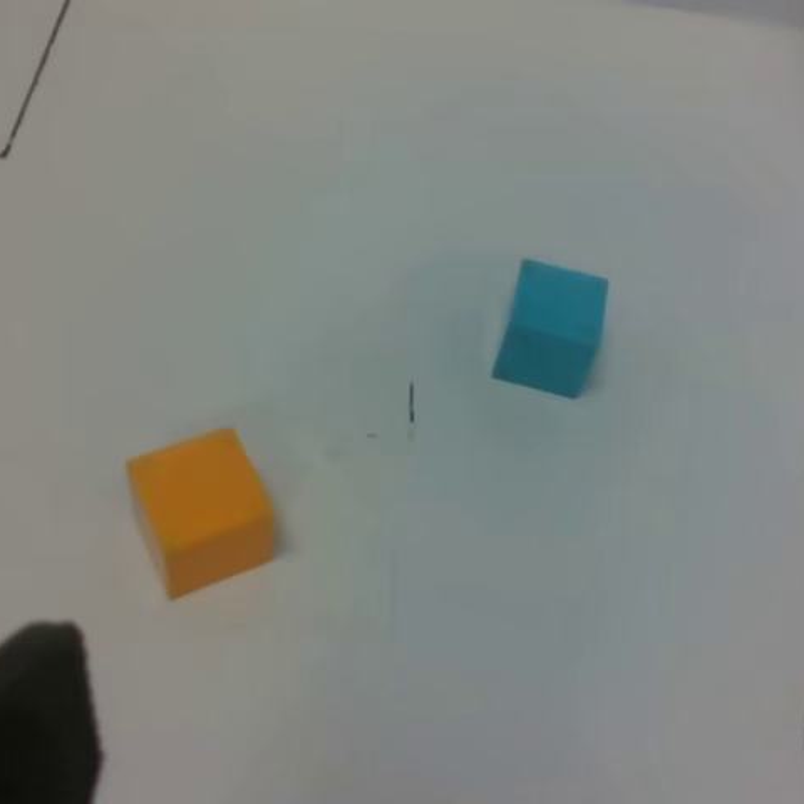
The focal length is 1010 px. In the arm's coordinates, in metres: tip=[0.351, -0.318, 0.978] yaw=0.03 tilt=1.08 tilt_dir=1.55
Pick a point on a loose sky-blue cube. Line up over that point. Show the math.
Loose sky-blue cube: pixel (553, 327)
Spot straight below the gripper: below the image
Offset right in the image ≈ 0.080 m
Offset up in the image ≈ 0.249 m
Image right, in the arm's axes = (cos(yaw), sin(yaw)) = (cos(0.03), sin(0.03)) = (1.000, 0.030)
Image up, in the arm's axes = (-sin(yaw), cos(yaw)) = (-0.030, 1.000)
Move = offset right × image right + offset up × image up = 0.080 × (1.000, 0.030) + 0.249 × (-0.030, 1.000) = (0.073, 0.251) m
New position = tip + move = (0.351, -0.318) + (0.073, 0.251) = (0.424, -0.067) m
Length of the move = √(0.073² + 0.251²) = 0.261 m
Lined up to begin with (within 0.02 m)? 0.261 ≥ 0.02, so no
